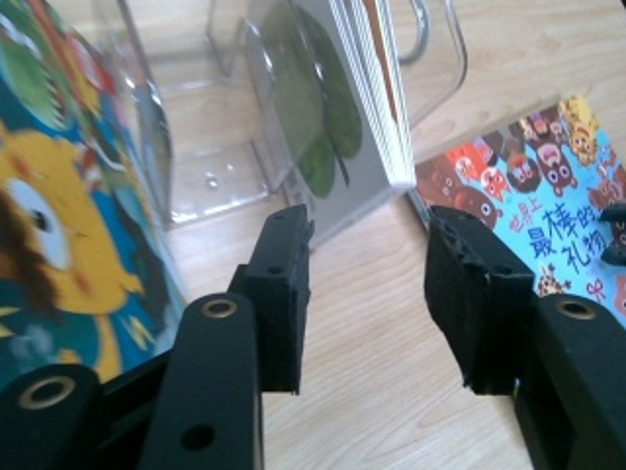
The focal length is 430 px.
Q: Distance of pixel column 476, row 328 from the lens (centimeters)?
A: approx. 7.7 cm
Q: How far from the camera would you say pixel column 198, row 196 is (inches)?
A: approx. 12.0 in
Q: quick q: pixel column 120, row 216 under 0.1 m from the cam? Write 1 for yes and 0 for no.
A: 0
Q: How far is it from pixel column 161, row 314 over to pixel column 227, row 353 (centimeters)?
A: approx. 17.9 cm
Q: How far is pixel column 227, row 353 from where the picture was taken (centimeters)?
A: approx. 6.3 cm
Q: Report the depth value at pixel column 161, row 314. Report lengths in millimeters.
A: approx. 226 mm
